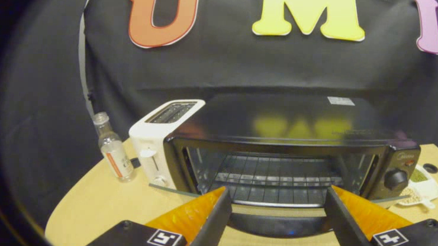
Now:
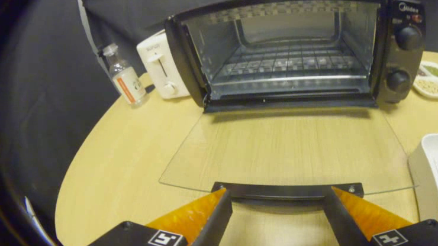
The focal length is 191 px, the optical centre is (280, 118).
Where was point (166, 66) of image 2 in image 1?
[158, 162]
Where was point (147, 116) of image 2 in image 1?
[134, 194]
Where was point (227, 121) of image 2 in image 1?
hidden
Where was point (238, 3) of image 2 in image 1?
[240, 148]
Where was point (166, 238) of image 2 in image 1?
on the gripper
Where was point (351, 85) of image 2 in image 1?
hidden
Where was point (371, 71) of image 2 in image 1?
hidden
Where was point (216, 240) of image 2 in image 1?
on the gripper
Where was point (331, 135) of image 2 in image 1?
out of view
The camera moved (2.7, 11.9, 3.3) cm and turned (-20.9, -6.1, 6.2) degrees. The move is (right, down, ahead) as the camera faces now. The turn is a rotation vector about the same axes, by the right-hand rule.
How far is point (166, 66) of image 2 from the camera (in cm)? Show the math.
In image 1: (158, 162)
Lens distortion: too large to triangulate
Depth by eye ≈ 31.3 cm
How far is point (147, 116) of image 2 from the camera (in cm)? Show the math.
In image 1: (134, 194)
Lens distortion: too large to triangulate
Depth by eye ≈ 35.0 cm
